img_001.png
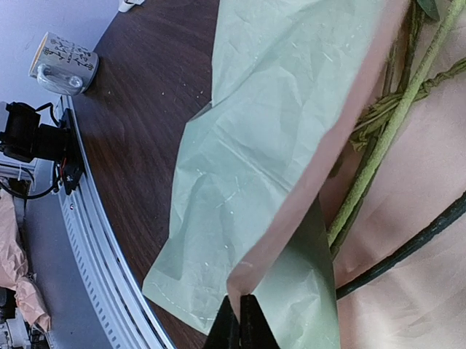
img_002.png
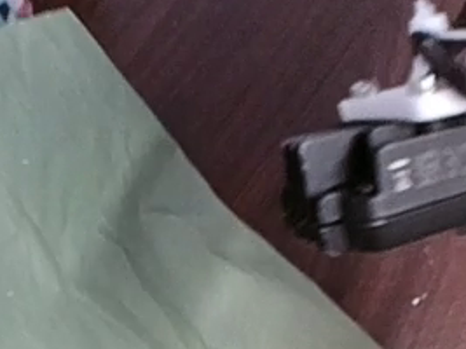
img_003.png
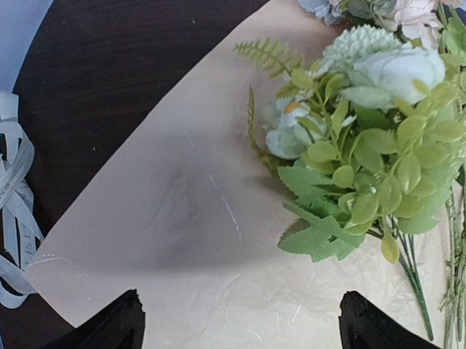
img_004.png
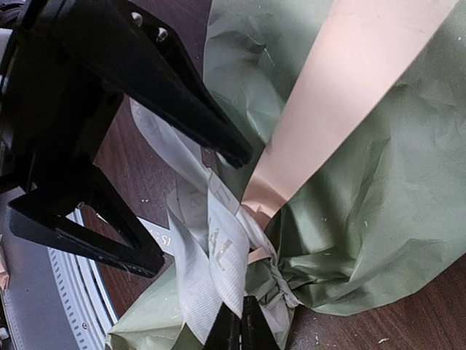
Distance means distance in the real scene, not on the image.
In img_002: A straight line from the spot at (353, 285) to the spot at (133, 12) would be 9.8 inches long.
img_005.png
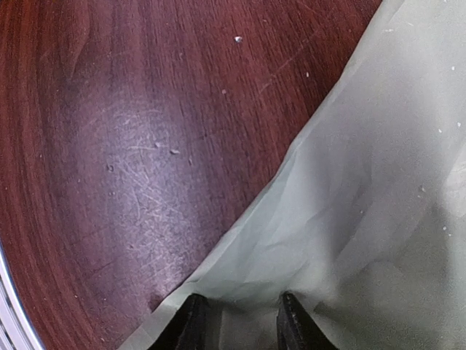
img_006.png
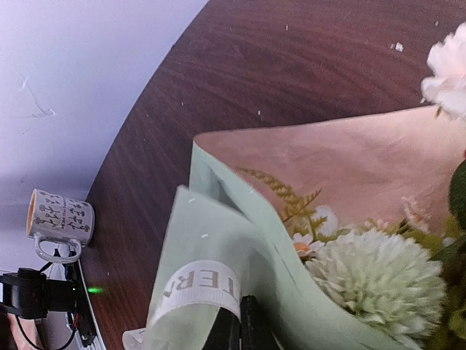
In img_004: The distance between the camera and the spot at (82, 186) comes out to 4.4 inches.
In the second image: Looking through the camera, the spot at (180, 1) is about 16.8 inches away.
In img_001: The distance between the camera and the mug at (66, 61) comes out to 12.7 inches.
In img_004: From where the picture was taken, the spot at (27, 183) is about 3.4 inches away.
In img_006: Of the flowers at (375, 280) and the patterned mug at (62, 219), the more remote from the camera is the patterned mug.
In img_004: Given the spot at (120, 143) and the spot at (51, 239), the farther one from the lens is the spot at (120, 143).
